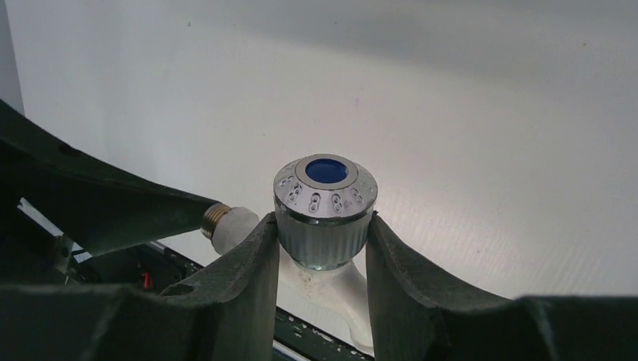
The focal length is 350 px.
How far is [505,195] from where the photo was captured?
0.261 meters

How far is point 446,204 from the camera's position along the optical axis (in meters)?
0.285

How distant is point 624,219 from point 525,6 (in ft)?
0.523

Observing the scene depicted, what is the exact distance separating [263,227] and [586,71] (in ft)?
0.759

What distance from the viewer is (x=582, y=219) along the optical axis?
0.793ft

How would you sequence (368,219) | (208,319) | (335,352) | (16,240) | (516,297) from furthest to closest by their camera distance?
(335,352), (516,297), (16,240), (368,219), (208,319)

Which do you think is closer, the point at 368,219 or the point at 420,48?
the point at 368,219

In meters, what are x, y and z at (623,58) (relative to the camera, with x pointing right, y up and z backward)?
(0.189, 0.076, -0.207)

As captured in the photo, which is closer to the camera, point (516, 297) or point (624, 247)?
point (624, 247)

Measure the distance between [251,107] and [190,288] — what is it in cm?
29.2

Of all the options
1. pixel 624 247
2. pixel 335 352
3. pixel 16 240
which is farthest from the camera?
pixel 335 352

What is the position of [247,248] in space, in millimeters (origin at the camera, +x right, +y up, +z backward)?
(-21, -20, -102)

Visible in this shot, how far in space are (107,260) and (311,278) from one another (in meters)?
0.442

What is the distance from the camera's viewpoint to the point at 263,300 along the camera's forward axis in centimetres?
9.3

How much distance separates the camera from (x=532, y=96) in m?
0.235

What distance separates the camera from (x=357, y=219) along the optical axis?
117 mm

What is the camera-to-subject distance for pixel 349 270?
0.459 feet

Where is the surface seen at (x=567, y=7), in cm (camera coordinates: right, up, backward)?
(15.7, 10.9, -21.3)

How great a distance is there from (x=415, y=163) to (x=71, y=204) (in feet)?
0.765

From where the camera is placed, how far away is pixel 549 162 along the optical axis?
242 millimetres

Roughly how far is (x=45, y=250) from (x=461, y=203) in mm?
272

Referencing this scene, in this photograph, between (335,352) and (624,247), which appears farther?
(335,352)

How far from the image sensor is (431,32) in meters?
0.253
